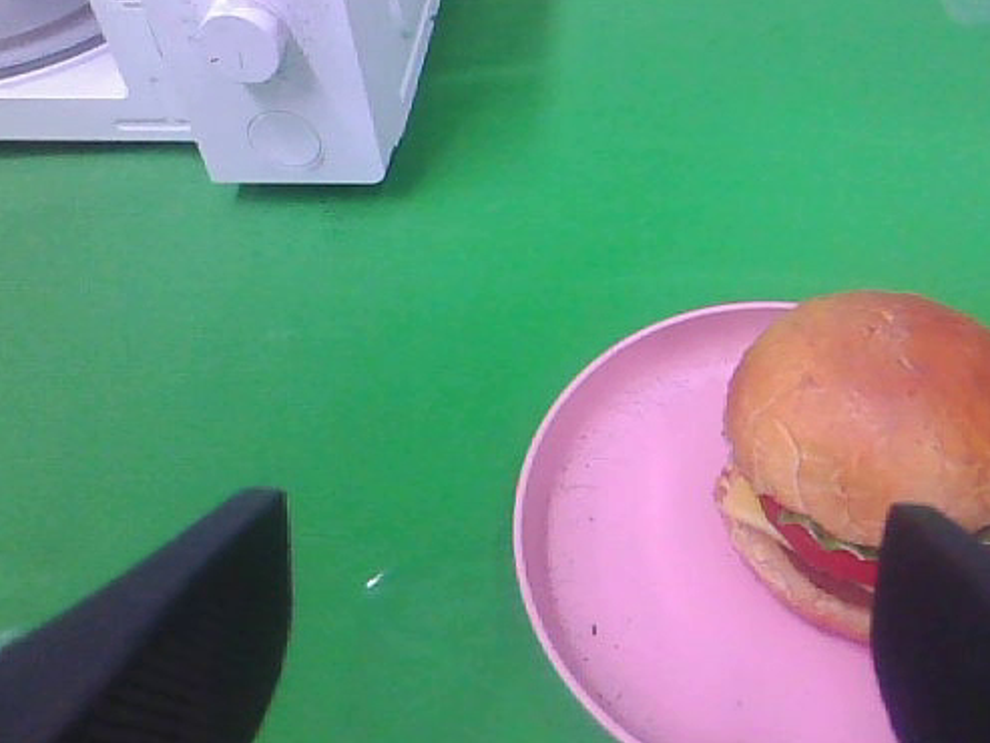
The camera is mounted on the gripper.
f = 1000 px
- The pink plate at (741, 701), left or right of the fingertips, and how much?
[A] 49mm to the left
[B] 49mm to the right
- [B] 49mm to the right
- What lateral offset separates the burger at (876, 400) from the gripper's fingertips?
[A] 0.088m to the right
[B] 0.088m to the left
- [A] 0.088m to the right
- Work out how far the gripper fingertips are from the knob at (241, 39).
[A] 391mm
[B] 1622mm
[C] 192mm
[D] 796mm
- [A] 391mm
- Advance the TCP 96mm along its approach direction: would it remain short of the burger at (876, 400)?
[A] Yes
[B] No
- [A] Yes
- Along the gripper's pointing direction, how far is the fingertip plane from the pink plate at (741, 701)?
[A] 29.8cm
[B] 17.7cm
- [B] 17.7cm
